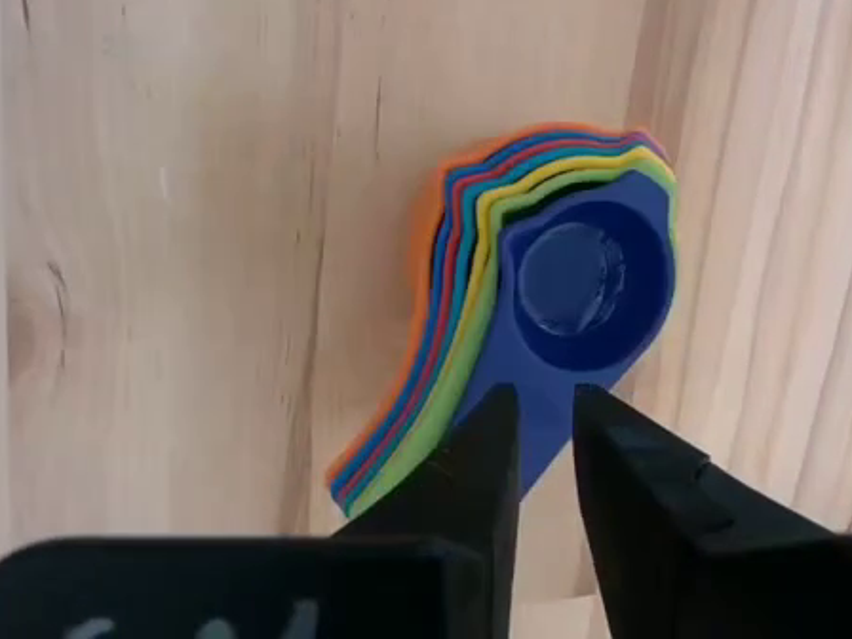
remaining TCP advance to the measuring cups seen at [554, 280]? 0.074 m
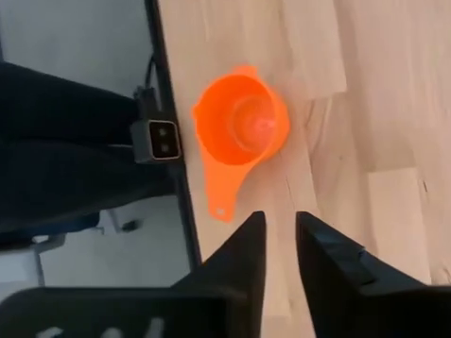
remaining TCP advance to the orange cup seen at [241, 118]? 0.225 m
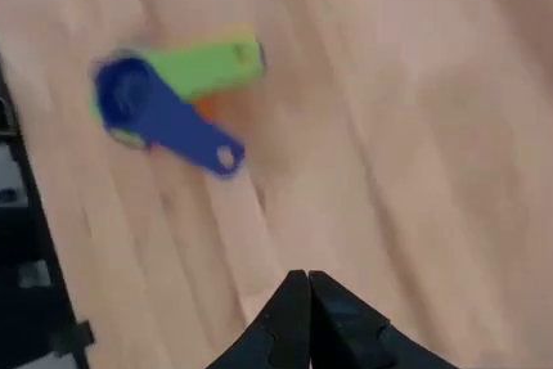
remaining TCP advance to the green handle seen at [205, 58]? 0.207 m
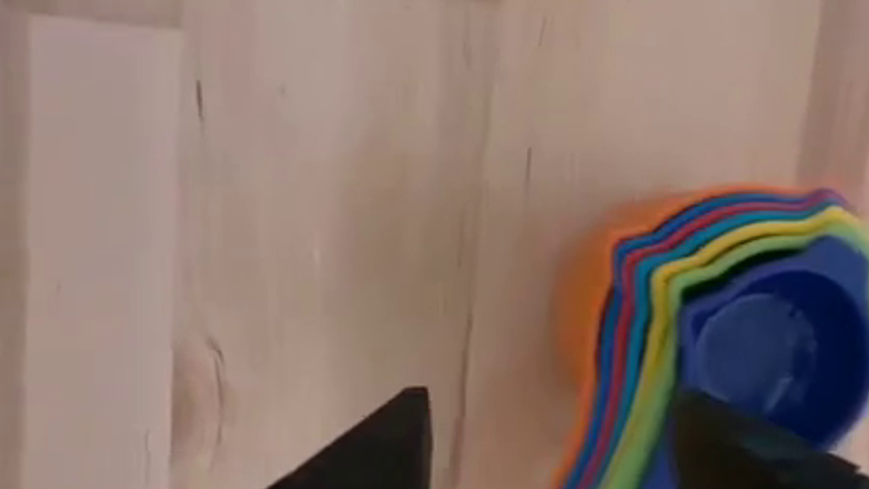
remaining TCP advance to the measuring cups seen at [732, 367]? 0.064 m
